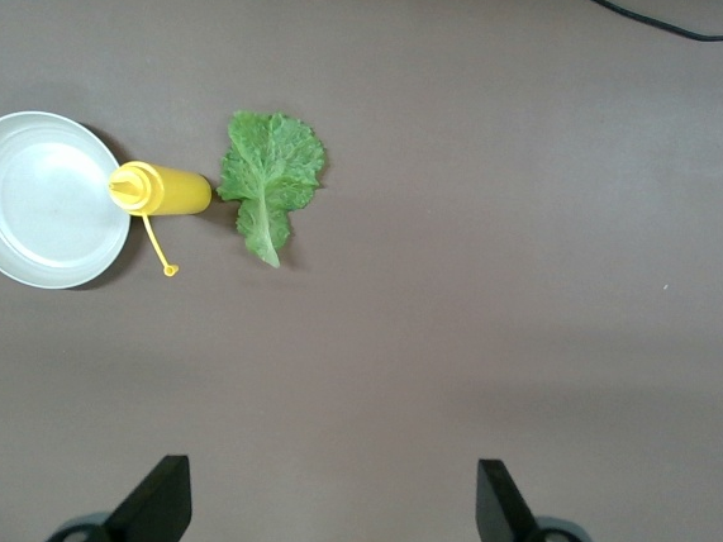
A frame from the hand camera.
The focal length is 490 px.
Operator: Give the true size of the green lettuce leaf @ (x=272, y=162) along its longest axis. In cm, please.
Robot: 15.6 centimeters
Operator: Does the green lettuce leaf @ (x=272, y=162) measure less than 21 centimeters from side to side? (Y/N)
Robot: Y
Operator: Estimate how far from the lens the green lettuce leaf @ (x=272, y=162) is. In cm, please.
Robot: 54.6 centimeters
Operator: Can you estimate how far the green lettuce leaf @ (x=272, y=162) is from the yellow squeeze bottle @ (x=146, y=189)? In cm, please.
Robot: 15.9 centimeters
